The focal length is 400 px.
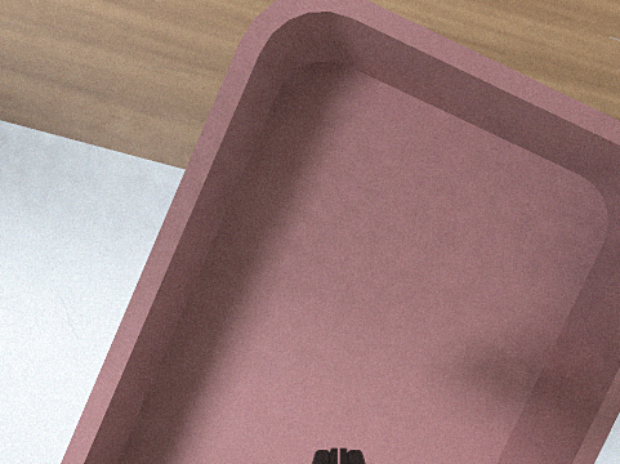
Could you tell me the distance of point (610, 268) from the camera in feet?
0.50

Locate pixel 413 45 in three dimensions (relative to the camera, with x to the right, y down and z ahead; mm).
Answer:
(34, -61, 132)

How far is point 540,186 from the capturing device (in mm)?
167

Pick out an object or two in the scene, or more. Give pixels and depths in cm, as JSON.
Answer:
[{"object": "tray", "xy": [377, 303], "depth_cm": 17.2}]

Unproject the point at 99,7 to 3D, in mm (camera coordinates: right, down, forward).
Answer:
(-87, -94, 183)

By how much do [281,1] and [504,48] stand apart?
0.328 ft

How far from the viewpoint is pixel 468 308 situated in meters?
0.17

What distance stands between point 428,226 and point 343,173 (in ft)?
0.14

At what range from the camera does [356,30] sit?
140 millimetres

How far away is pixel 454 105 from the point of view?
0.16 m

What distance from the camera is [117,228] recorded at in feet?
0.60

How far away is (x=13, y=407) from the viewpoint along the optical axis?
7.36 inches

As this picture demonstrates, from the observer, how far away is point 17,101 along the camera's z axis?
0.610ft
